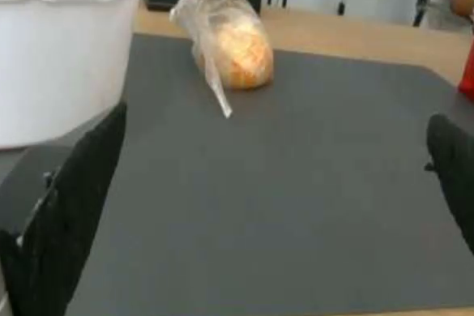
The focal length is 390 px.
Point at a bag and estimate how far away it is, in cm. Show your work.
Location: (230, 49)
Edge pixels: (196, 61), (261, 24)
Size in pixels = sqrt((261 - 196)**2 + (61 - 24)**2) = 75 px
Physical size ~ 7.8 cm
Depth = focal length * physical size / size in pixels = 390 * 7.8 / 75 = 40.6 cm
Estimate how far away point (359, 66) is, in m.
0.564
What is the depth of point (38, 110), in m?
0.272
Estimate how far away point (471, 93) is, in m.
0.533
